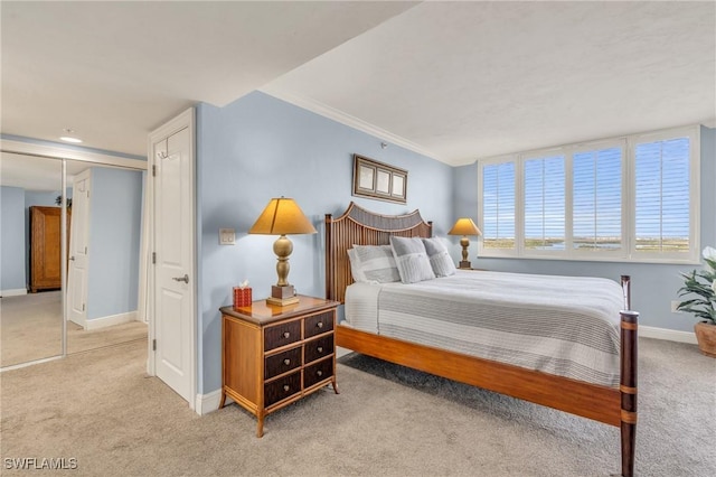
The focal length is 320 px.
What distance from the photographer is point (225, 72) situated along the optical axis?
1.80 metres

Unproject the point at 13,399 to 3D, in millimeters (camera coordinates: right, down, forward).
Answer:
(-2536, 1183, 2342)

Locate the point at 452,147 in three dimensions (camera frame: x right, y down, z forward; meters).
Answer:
(1.32, -1.27, 4.44)

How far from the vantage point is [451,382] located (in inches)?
104

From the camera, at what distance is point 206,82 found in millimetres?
1924

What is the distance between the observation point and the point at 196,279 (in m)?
2.22

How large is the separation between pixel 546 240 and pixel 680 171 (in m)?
1.55

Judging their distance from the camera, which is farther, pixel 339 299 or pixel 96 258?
pixel 96 258

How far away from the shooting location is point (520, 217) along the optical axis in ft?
15.4

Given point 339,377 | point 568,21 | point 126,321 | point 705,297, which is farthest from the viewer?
point 126,321

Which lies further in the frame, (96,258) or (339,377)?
(96,258)

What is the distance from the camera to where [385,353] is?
2646 mm

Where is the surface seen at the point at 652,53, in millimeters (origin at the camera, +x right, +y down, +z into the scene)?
(1983, -1245, 2137)

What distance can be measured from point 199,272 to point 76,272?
2.32 metres

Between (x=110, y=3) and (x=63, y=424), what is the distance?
95.6 inches

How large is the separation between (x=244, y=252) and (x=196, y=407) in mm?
1112

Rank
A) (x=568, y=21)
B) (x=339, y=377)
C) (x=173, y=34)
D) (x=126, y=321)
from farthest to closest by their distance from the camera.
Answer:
(x=126, y=321)
(x=339, y=377)
(x=568, y=21)
(x=173, y=34)

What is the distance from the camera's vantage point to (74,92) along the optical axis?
206cm

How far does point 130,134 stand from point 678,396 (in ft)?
16.6

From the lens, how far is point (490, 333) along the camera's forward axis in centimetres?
216

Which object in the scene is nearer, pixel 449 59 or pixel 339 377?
pixel 449 59

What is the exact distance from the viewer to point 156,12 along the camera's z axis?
1.30 m

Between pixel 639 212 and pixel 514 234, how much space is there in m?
1.43
